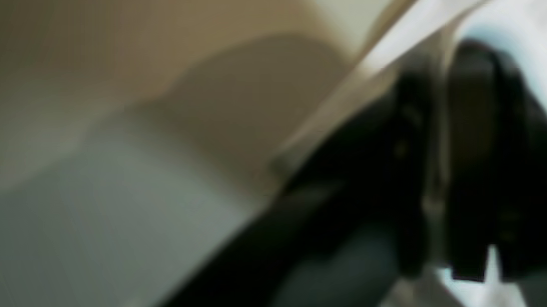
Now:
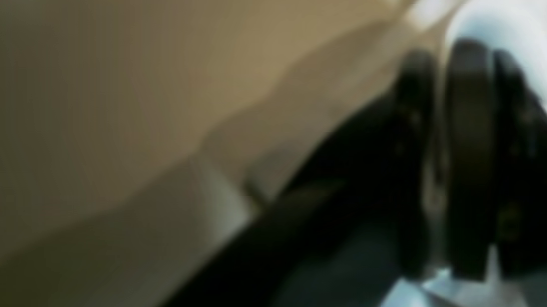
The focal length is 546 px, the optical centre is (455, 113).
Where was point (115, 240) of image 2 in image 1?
[222, 112]
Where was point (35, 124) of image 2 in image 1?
[155, 9]
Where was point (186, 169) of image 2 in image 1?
[278, 62]
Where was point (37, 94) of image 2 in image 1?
out of view
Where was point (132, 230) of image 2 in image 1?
[235, 106]
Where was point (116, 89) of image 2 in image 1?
out of view
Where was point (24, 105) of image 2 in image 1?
out of view
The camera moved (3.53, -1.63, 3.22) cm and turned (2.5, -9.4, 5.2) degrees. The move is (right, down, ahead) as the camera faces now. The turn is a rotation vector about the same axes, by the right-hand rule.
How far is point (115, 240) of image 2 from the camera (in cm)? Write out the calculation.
In image 1: (222, 112)
Lens distortion: small
With the camera's turn undone = (222, 112) rotated by (-2.5, 9.4, -5.2) degrees = (323, 151)
Shift in x = 323 - 115 = 208 px
Pixels from centre = 323 - 455 = -132 px
Depth = (focal length · move right - pixels from centre · move ahead) / shift = (546 · 3.53 - (-132) · 3.22) / 208 = (1927.38 - (-425.04)) / 208 = 2352.42 / 208 = 11.3 cm
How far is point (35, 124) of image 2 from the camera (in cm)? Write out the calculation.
In image 1: (155, 9)
Lens distortion: small
With the camera's turn undone = (155, 9) rotated by (-2.5, 9.4, -5.2) degrees = (258, 62)
Shift in x = 258 - 35 = 223 px
Pixels from centre = 258 - 455 = -197 px
Depth = (focal length · move right - pixels from centre · move ahead) / shift = (546 · 3.53 - (-197) · 3.22) / 223 = (1927.38 - (-634.34)) / 223 = 2561.72 / 223 = 11.5 cm
